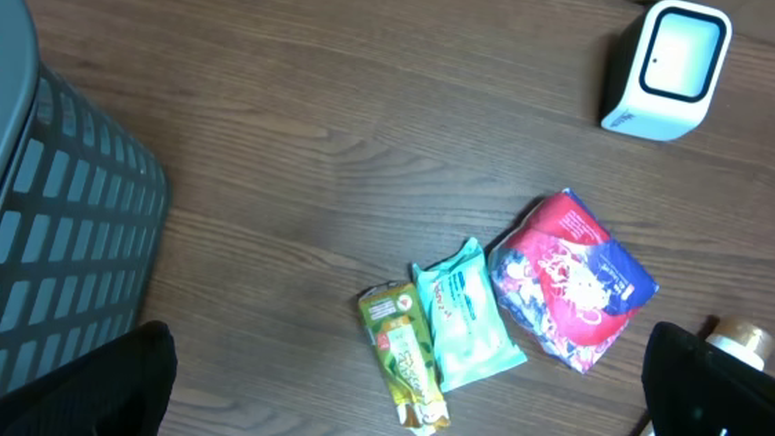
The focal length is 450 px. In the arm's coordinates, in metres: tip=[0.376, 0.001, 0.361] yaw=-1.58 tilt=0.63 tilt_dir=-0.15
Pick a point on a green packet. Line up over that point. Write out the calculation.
Green packet: at (395, 320)
Where the gripper would land: (361, 283)
Error right in the picture ≈ 0.030 m
Error up in the picture ≈ -0.032 m
Picture right, in the arm's axes = (cos(yaw), sin(yaw)) = (cos(-1.58), sin(-1.58)) = (-0.009, -1.000)
Picture up, in the arm's axes = (-sin(yaw), cos(yaw)) = (1.000, -0.009)
Move = error right × picture right + error up × picture up = 0.030 × (-0.009, -1.000) + (-0.032) × (1.000, -0.009) = (-0.032, -0.030) m
Goal = tip + move = (0.376, 0.001) + (-0.032, -0.030) = (0.344, -0.029) m
Length of the move = √((-0.032)² + (-0.030)²) = 0.044 m
Lined up before the move (within 0.02 m)? 0.044 ≥ 0.02, so no
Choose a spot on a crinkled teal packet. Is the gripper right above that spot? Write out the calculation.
Crinkled teal packet: at (477, 352)
Where the gripper would land: (361, 283)
Error right in the picture ≈ 0.113 m
Error up in the picture ≈ -0.064 m
Picture right, in the arm's axes = (cos(yaw), sin(yaw)) = (cos(-1.58), sin(-1.58)) = (-0.009, -1.000)
Picture up, in the arm's axes = (-sin(yaw), cos(yaw)) = (1.000, -0.009)
Move = error right × picture right + error up × picture up = 0.113 × (-0.009, -1.000) + (-0.064) × (1.000, -0.009) = (-0.065, -0.112) m
Goal = tip + move = (0.376, 0.001) + (-0.065, -0.112) = (0.311, -0.111) m
Length of the move = √((-0.065)² + (-0.112)²) = 0.129 m
Lined up (within 0.02 m)? 0.129 ≥ 0.02, so no
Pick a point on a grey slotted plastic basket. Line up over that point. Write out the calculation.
Grey slotted plastic basket: at (64, 188)
Where the gripper would land: (361, 283)
Error right in the picture ≈ -0.175 m
Error up in the picture ≈ 0.058 m
Picture right, in the arm's axes = (cos(yaw), sin(yaw)) = (cos(-1.58), sin(-1.58)) = (-0.009, -1.000)
Picture up, in the arm's axes = (-sin(yaw), cos(yaw)) = (1.000, -0.009)
Move = error right × picture right + error up × picture up = -0.175 × (-0.009, -1.000) + 0.058 × (1.000, -0.009) = (0.060, 0.174) m
Goal = tip + move = (0.376, 0.001) + (0.060, 0.174) = (0.436, 0.175) m
Length of the move = √(0.060² + 0.174²) = 0.184 m
Lined up before the move (within 0.02 m)? 0.184 ≥ 0.02, so no
